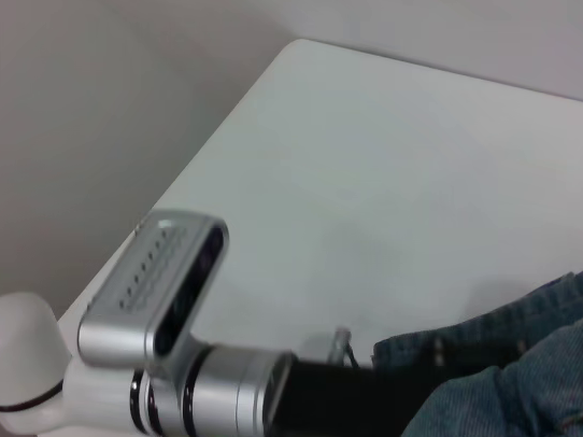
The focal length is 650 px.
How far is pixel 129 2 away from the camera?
1.15m

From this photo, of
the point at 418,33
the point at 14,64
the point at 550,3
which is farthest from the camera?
the point at 14,64

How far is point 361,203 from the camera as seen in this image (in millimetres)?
642

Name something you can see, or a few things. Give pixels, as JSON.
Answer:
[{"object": "shorts", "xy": [528, 405]}]

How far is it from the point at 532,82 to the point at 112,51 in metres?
0.81

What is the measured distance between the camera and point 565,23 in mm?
452

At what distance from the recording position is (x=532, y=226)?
1.678 ft

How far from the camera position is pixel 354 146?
0.70 m

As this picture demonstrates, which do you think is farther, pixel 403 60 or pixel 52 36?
pixel 52 36

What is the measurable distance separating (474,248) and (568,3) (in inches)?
7.80

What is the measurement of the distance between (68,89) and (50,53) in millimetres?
71

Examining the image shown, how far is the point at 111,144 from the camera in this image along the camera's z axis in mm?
1237

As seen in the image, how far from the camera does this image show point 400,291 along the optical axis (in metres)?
0.56

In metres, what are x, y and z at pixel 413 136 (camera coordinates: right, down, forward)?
(0.122, -0.082, 0.648)

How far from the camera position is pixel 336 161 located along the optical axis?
69.9 cm

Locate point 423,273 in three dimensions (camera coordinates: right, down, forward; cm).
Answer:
(11.2, 4.7, 55.1)

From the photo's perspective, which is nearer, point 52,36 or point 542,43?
point 542,43

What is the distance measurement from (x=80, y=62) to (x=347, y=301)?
76.2cm
